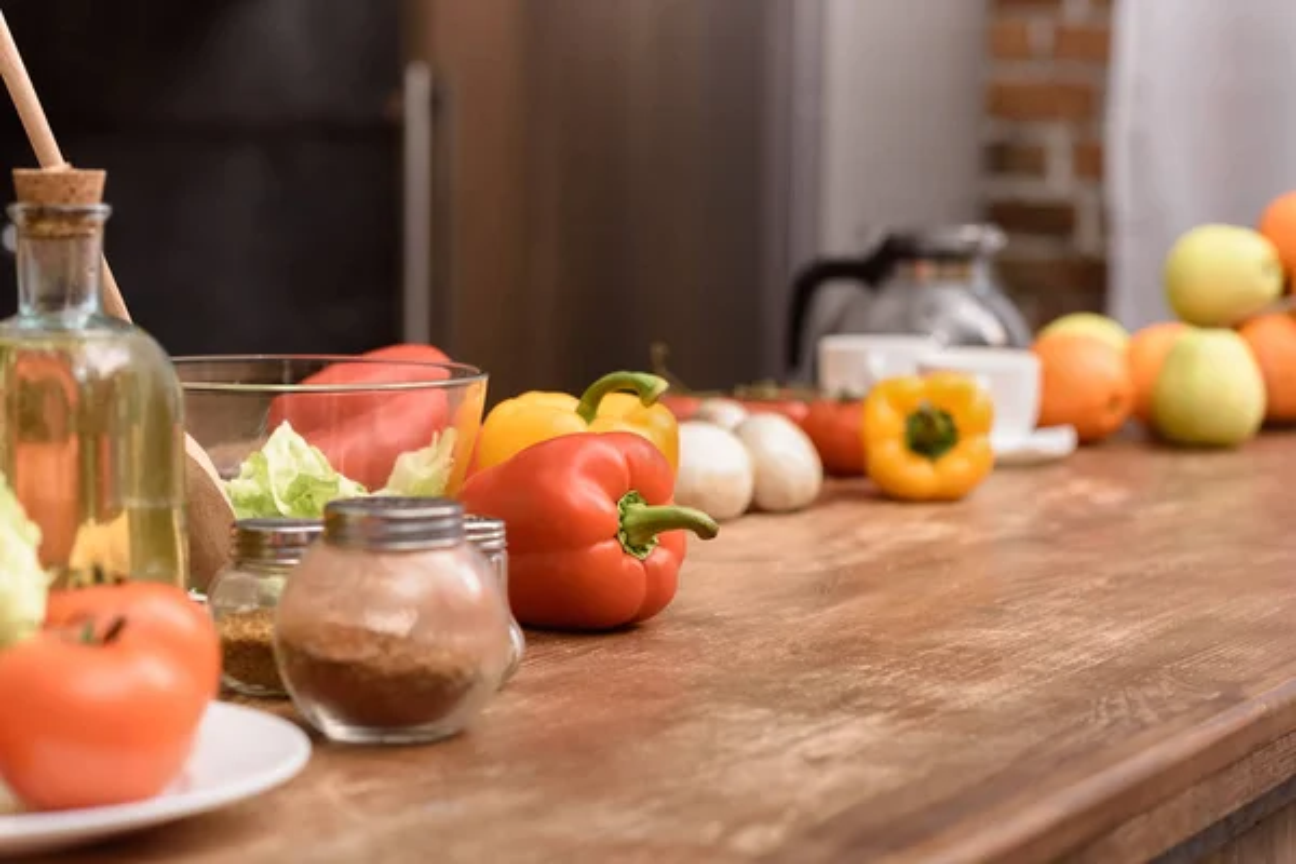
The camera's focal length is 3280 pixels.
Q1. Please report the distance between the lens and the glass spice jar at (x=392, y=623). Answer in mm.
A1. Somewhere near 1313mm.

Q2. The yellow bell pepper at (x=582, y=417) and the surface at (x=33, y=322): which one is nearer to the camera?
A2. Should be the surface at (x=33, y=322).

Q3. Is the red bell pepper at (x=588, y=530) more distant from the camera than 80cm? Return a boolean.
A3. True

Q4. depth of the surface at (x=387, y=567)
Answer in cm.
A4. It's roughly 132.0cm from the lens.

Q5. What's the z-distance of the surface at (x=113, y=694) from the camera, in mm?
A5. Maybe 1201mm.

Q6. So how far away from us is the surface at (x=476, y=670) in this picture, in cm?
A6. Roughly 133.6cm from the viewpoint.

